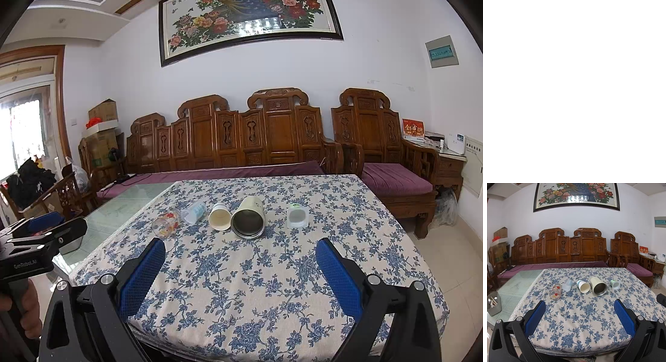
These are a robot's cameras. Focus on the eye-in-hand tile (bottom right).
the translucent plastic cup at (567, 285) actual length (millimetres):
83
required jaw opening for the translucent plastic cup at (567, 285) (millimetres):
56
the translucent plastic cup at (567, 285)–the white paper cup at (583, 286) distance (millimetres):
104
